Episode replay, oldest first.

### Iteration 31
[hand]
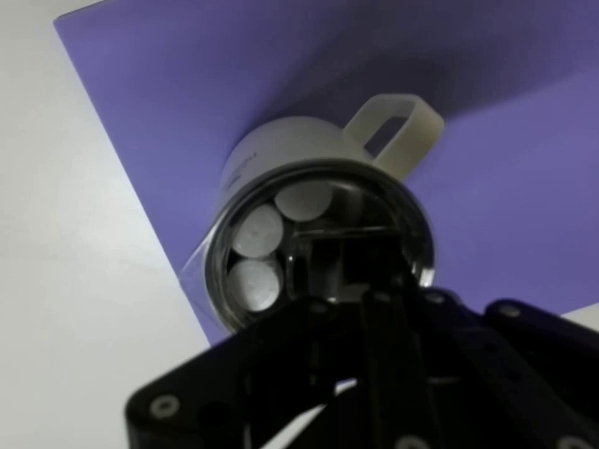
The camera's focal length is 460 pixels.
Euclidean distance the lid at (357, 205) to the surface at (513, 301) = 6.4 centimetres.

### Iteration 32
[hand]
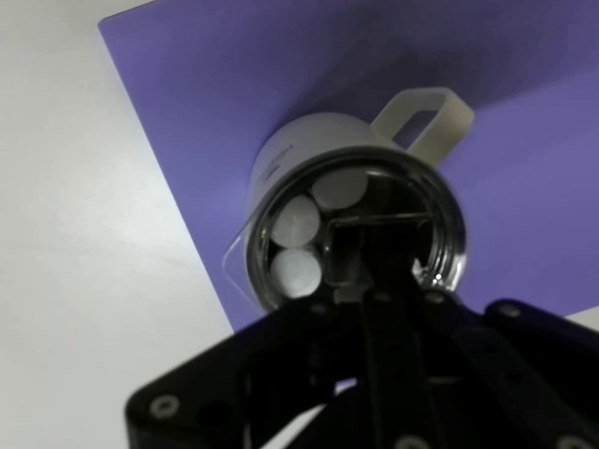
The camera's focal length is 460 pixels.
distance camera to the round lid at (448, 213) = 17.1 centimetres.
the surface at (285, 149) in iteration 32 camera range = 19.4 centimetres.
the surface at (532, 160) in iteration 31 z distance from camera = 26.5 centimetres.
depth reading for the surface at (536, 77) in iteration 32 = 25.4 centimetres.
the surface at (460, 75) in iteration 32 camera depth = 25.0 centimetres.
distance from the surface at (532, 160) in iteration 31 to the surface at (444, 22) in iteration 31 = 9.5 centimetres.
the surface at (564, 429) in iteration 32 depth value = 7.3 centimetres.
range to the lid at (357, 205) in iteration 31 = 16.8 centimetres.
